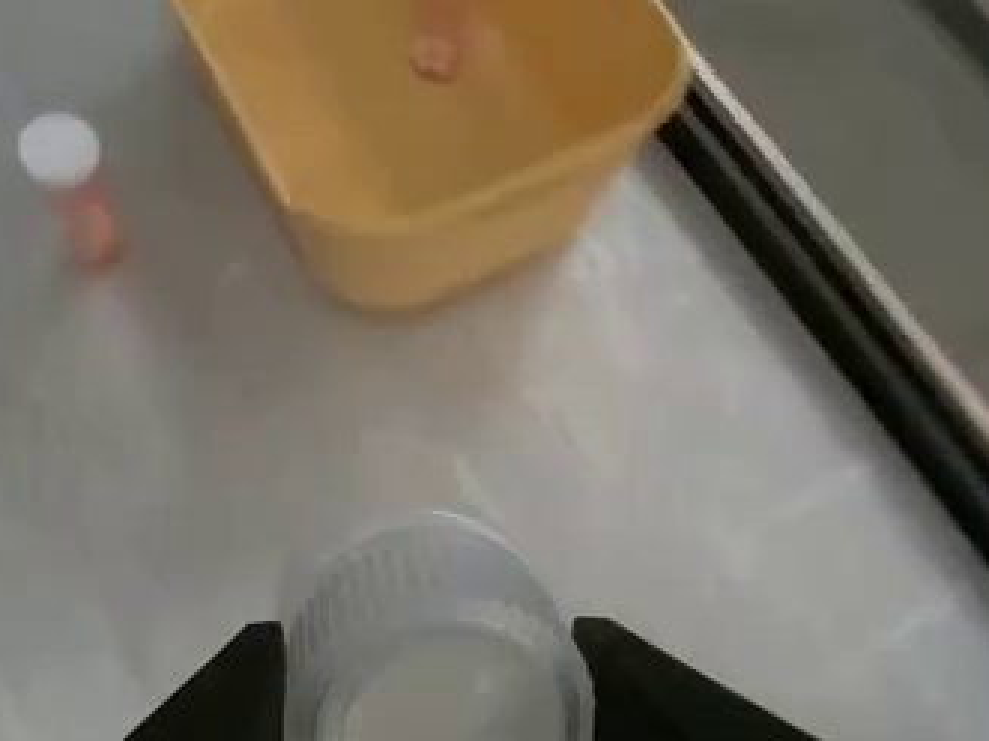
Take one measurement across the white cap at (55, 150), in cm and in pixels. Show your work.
True size ≈ 2.6 cm
Endpoints: (19, 150), (97, 150)
Size in pixels = 97 - 19 = 78 px
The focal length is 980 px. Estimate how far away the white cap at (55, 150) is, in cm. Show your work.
Distance from the camera = focal length × true size / size in pixels = 980 × 2.6 / 78 = 32.7 cm
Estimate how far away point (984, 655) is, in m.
0.334
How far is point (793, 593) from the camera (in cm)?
34.1
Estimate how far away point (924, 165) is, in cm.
134.1
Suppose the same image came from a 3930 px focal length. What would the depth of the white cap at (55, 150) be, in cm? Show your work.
Distance from the camera = focal length × true size / size in pixels = 3930 × 2.6 / 78 = 131.0 cm
